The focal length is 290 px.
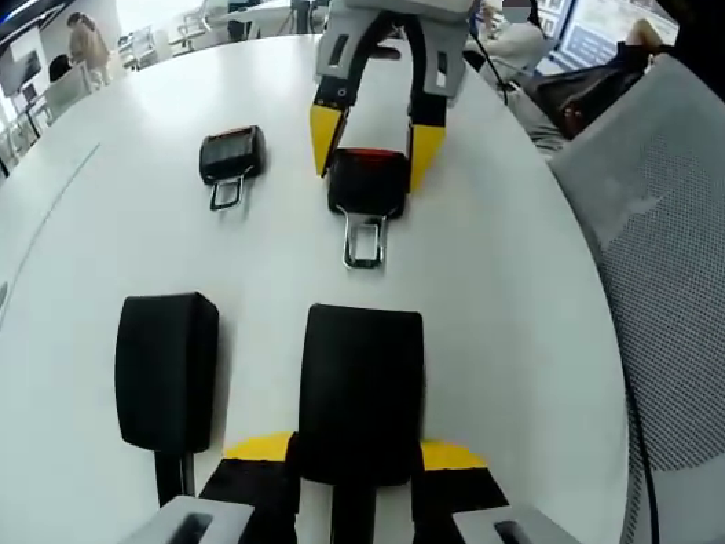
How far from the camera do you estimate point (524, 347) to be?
0.485 ft

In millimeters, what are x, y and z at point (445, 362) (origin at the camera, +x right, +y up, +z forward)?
(43, -46, 140)

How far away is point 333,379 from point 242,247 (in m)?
0.103

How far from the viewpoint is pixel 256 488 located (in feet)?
0.206

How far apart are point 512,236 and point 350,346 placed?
151mm

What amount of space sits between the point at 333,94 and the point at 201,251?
0.132 meters

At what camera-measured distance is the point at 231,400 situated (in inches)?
4.70

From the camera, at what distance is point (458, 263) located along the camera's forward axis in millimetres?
173

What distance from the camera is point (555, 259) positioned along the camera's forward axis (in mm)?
187

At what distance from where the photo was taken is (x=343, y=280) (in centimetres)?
15.9

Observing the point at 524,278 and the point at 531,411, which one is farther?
the point at 524,278

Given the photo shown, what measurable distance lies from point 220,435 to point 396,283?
12.2 cm

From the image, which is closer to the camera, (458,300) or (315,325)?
(315,325)

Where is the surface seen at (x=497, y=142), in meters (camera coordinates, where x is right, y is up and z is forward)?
(0.141, 0.138, 0.262)

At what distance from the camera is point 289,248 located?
0.167 meters

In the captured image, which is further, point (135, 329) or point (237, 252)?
point (237, 252)

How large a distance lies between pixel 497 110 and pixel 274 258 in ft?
1.122

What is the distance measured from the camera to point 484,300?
16.1cm

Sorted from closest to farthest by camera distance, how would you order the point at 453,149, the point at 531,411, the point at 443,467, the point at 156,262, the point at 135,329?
the point at 443,467 < the point at 135,329 < the point at 531,411 < the point at 156,262 < the point at 453,149

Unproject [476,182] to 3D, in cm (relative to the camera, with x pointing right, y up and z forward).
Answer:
(9.3, 7.4, 21.8)

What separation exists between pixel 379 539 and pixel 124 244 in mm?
242

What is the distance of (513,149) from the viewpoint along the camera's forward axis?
0.261m

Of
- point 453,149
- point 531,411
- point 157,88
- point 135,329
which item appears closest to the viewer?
point 135,329
